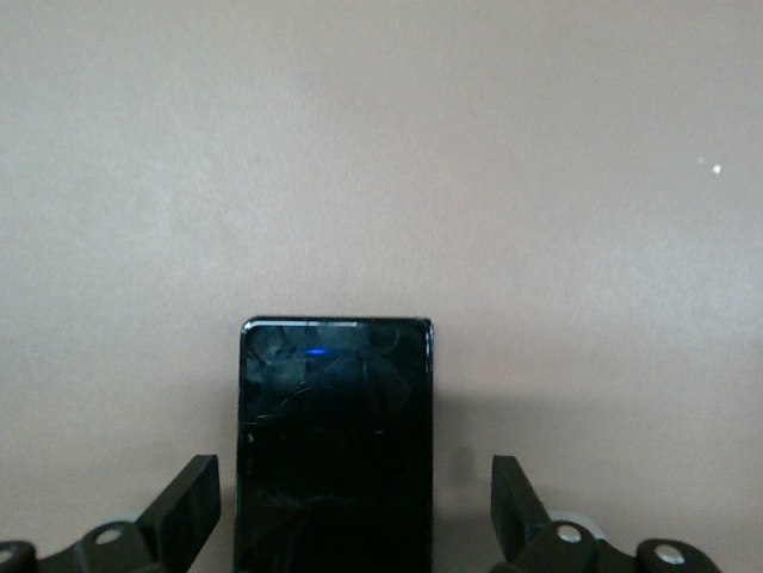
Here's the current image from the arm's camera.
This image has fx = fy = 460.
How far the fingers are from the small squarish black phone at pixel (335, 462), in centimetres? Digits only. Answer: 1.1
